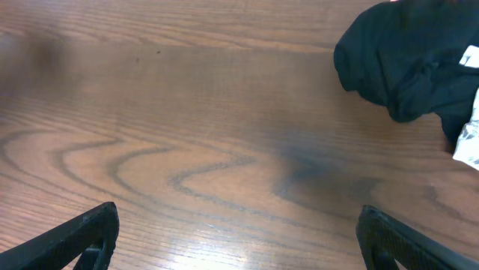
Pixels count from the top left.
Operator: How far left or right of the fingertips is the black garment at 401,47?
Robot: Close to 19.7 centimeters to the right.
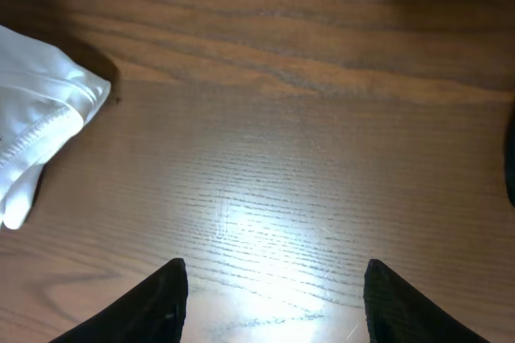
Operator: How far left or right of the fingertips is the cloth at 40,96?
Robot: Close to 18.6 centimeters to the left.
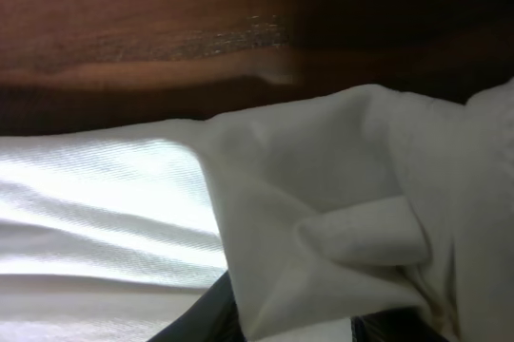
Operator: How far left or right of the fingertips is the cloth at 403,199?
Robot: Close to 2.8 centimeters to the right.
